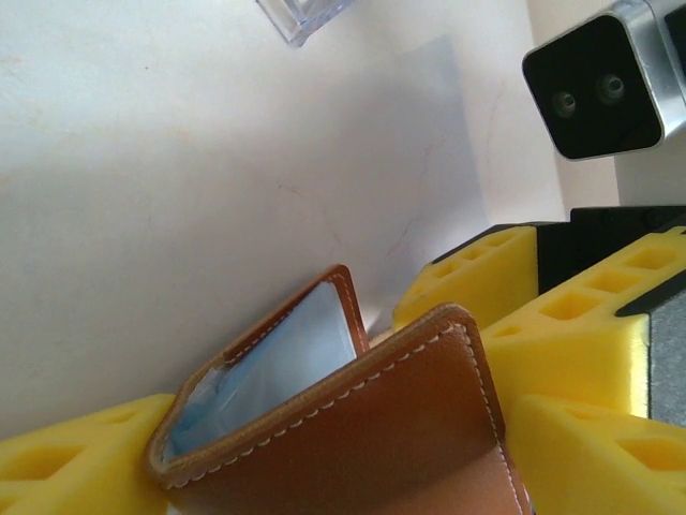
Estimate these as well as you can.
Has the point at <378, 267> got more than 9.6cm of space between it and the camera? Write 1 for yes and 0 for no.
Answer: 1
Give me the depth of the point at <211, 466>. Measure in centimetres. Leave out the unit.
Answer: 7
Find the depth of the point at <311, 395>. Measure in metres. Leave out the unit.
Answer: 0.07
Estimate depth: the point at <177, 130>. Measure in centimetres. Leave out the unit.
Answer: 12
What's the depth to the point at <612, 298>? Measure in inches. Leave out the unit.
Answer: 3
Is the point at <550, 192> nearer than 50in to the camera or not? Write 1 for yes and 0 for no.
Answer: 1
